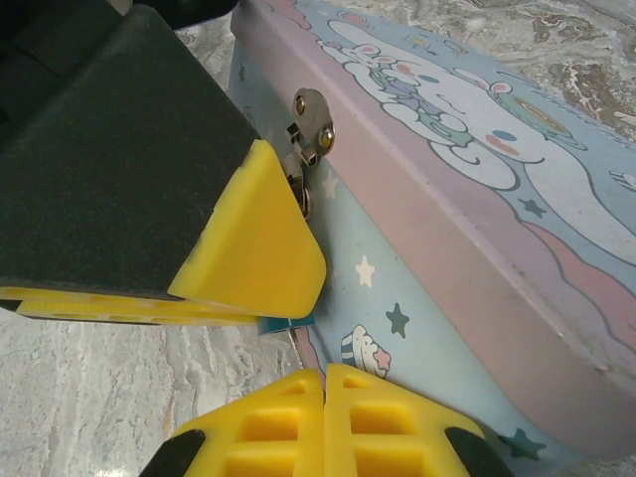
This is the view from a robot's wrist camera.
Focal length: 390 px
How far off is the point at (28, 368) from whoever took this picture? Reply in plain English.
I'd estimate 207 mm.
From where this photo was taken, how far away is the point at (116, 113)? Reply in plain English.
65 mm from the camera.
The point at (570, 85) — depth? Reply in plain English.
The camera is 269 mm from the point at (570, 85).
closer one? the point at (382, 87) / the point at (478, 230)
Reply in plain English.
The point at (478, 230) is nearer the lens.
What distance is the point at (383, 439) from the camera at? Reply in plain English.
Around 60 mm.
Range to the point at (345, 353)? Reply in plain English.
About 103 mm.
Now find how far the point at (383, 439) is from the point at (116, 113). Reply in plain English.
approx 69 mm
